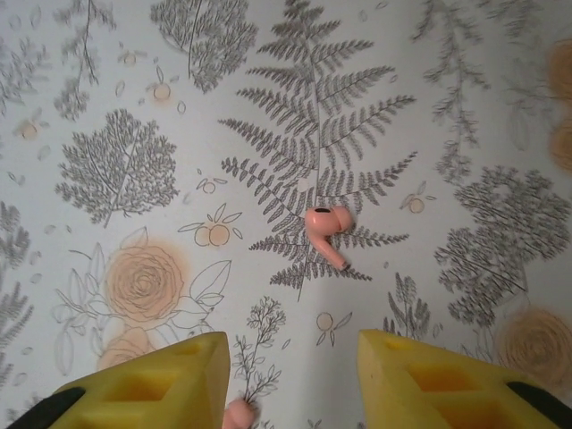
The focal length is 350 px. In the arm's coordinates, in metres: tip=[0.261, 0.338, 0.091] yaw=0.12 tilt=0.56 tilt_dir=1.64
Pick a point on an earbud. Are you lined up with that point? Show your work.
Earbud: at (324, 222)
Spot straight below the gripper: (286, 307)
Error right in the picture ~ 0.019 m
Error up in the picture ~ 0.040 m
Picture right, in the arm's axes = (cos(yaw), sin(yaw)) = (cos(0.12), sin(0.12)) = (0.993, 0.120)
Picture up, in the arm's axes = (-sin(yaw), cos(yaw)) = (-0.120, 0.993)
Move = error right * picture right + error up * picture up = 0.019 * (0.993, 0.120) + 0.040 * (-0.120, 0.993) = (0.014, 0.042) m
Target = tip + move = (0.261, 0.338) + (0.014, 0.042) = (0.275, 0.380) m
Distance to move = sqrt(0.014**2 + 0.042**2) = 0.044 m
Lined up (within 0.02 m)? 0.044 >= 0.02, so no
